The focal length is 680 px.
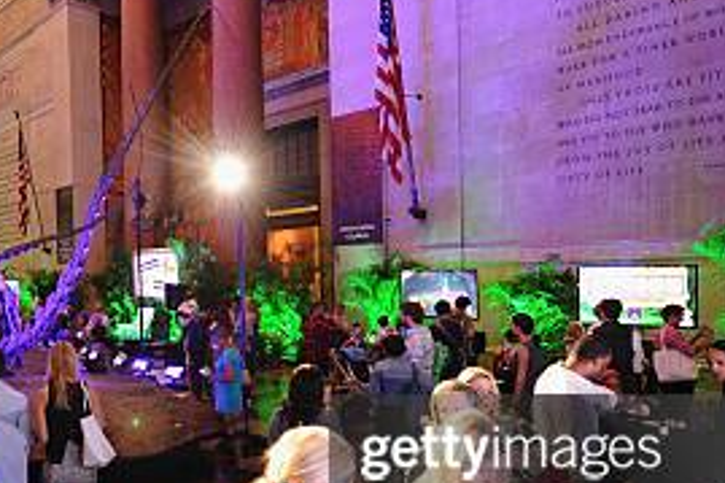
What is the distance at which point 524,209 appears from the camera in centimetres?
999

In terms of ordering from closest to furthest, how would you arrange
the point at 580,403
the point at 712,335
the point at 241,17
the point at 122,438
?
the point at 580,403 → the point at 122,438 → the point at 712,335 → the point at 241,17

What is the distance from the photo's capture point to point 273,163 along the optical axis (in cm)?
1740

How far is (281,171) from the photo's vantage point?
17.3 meters

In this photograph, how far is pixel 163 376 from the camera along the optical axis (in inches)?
390

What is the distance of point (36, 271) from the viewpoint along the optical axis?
17.6 meters

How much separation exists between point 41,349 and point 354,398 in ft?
23.9

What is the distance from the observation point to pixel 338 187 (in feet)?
37.7

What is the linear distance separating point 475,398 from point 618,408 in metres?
1.98

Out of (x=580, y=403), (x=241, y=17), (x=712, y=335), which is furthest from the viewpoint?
(x=241, y=17)

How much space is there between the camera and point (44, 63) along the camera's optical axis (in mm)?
17727

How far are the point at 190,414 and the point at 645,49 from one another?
6.86m

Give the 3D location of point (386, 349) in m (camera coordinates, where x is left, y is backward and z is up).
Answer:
(-0.14, -6.28, -0.98)

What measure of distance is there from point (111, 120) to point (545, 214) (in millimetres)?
12437

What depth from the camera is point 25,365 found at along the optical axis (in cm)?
887

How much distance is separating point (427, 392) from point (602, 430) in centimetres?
188

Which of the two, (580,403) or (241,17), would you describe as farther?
(241,17)

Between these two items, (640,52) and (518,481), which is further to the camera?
(640,52)

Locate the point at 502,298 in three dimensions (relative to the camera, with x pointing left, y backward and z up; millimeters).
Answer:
(-1693, -9802, -797)

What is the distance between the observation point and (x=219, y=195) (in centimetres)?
1398

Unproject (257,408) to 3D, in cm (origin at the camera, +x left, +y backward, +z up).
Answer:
(149, -910, -231)

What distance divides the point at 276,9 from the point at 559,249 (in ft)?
34.5
